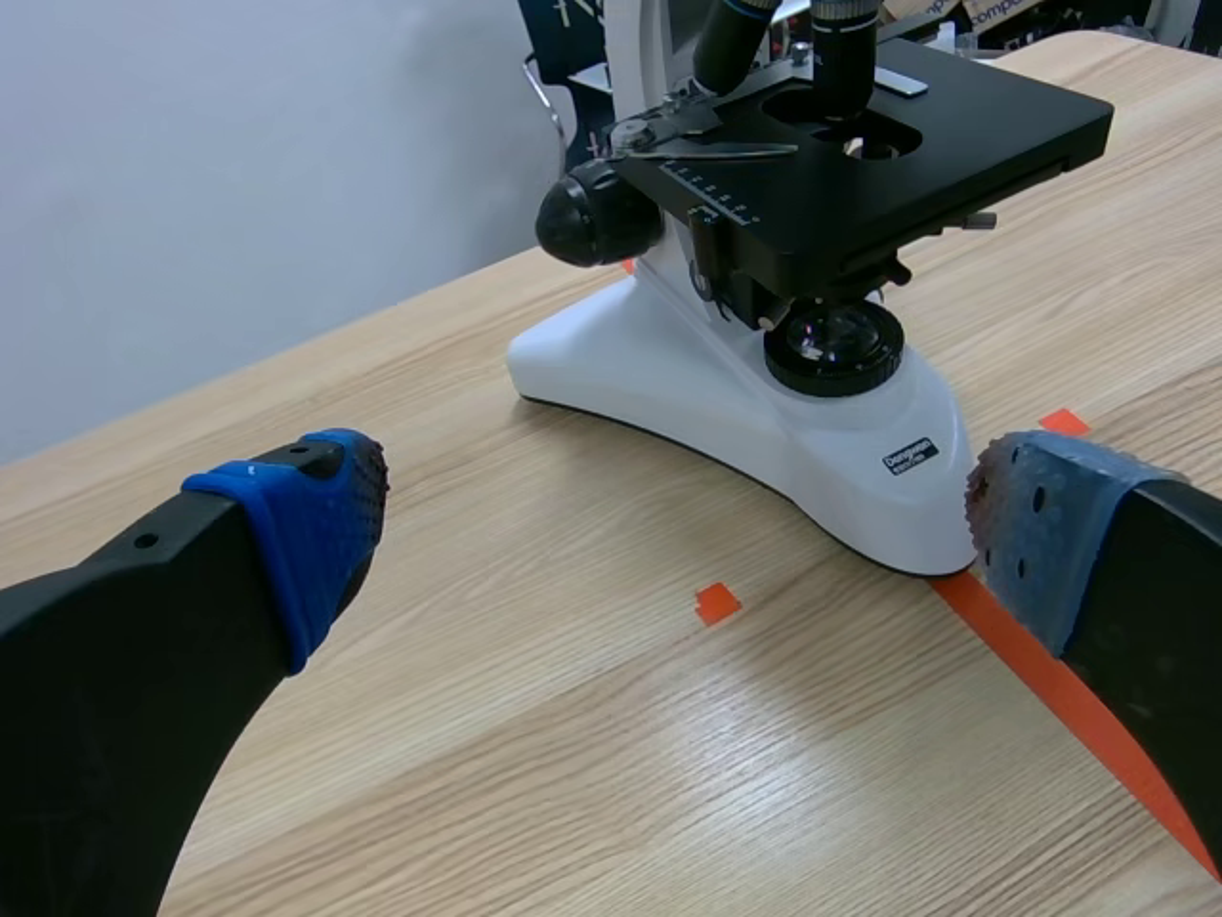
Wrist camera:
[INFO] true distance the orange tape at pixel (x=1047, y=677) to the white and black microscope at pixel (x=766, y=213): 22.4 cm
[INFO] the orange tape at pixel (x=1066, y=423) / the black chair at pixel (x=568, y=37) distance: 130.0 cm
